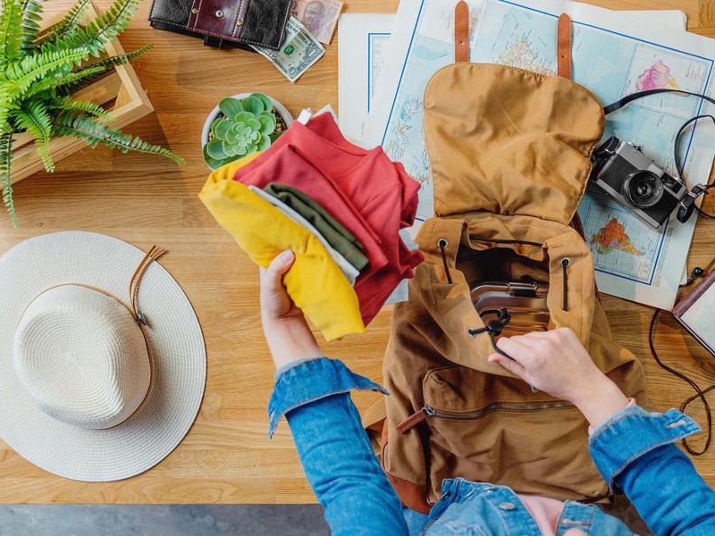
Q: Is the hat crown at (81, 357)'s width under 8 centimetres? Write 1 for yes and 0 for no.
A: 0
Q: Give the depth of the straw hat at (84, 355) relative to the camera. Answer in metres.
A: about 1.042 metres
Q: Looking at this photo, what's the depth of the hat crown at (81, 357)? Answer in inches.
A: about 41.1 inches
